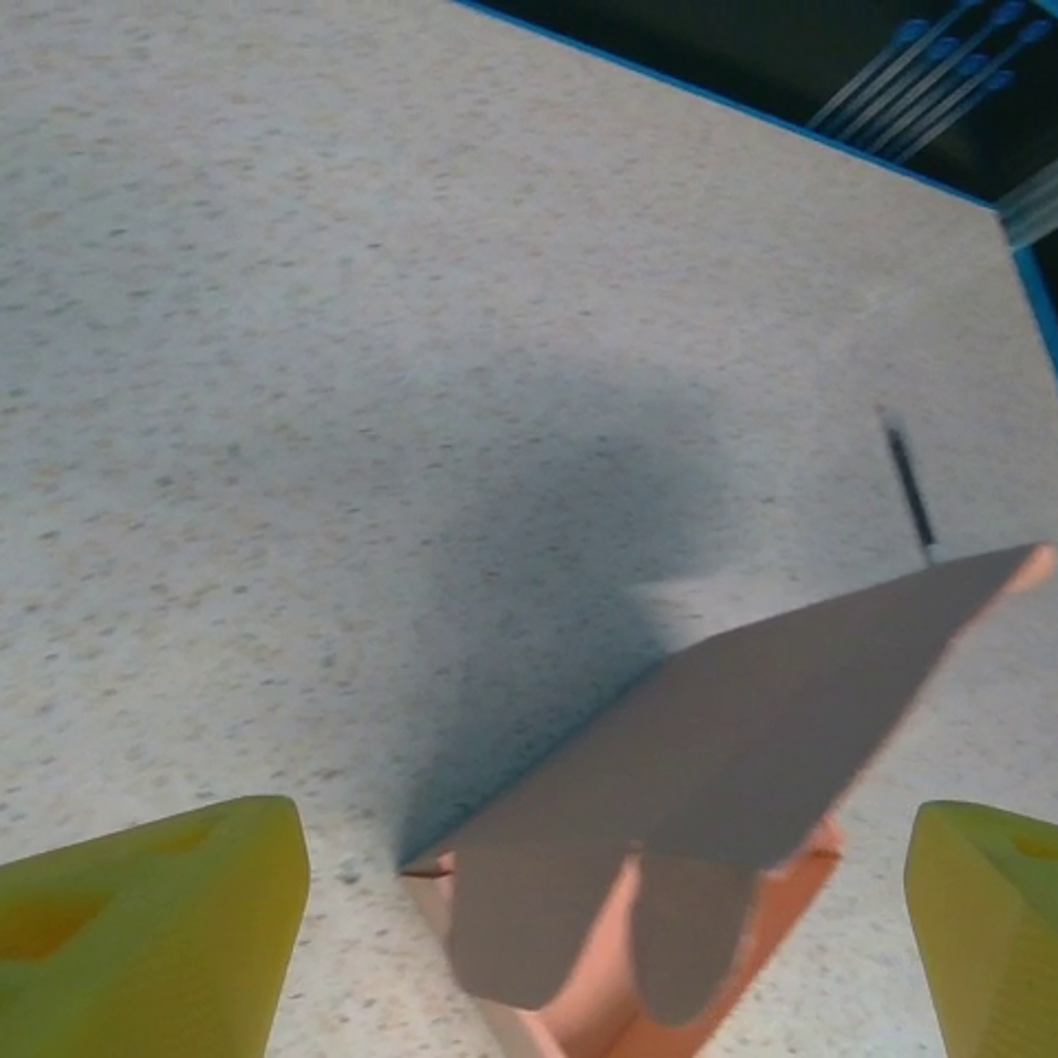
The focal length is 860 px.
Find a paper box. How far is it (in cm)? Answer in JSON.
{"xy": [772, 726], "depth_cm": 22.3}
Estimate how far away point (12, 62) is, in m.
0.31
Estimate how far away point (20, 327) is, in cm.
28.4
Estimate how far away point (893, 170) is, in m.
0.70
